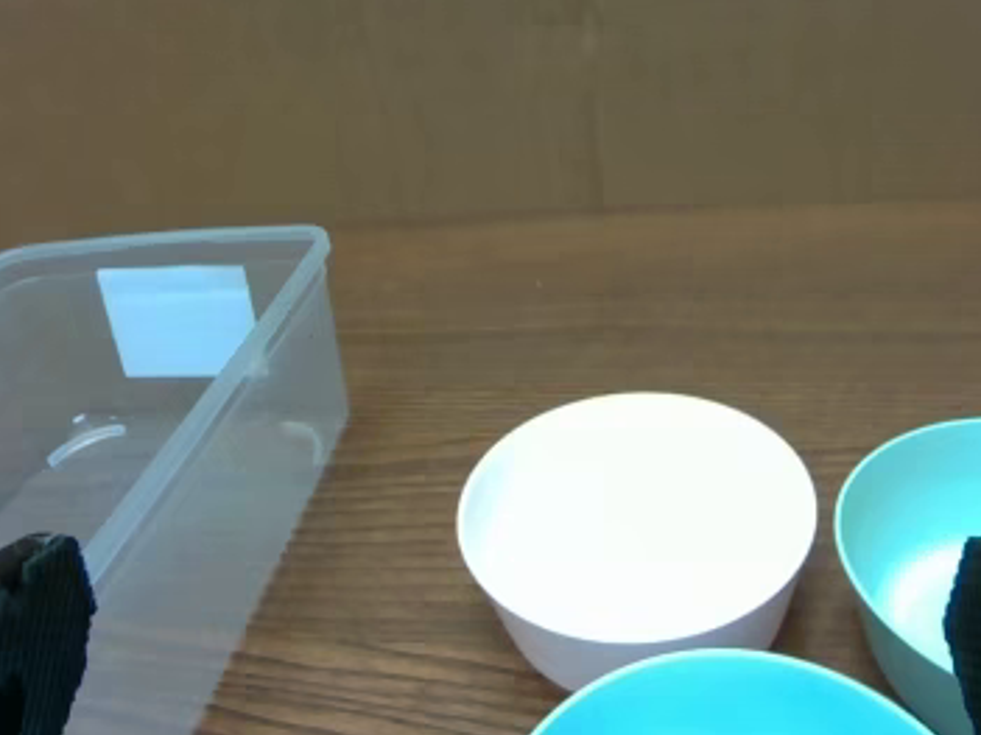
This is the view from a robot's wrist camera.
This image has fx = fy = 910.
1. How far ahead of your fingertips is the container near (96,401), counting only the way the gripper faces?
0.334 m
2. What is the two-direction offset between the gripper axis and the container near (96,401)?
Left 0.222 m, down 0.200 m
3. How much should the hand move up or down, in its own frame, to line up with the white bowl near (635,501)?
Down 0.165 m
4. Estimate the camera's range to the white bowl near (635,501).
0.357 m
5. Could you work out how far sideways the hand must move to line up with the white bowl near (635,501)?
Right 0.050 m
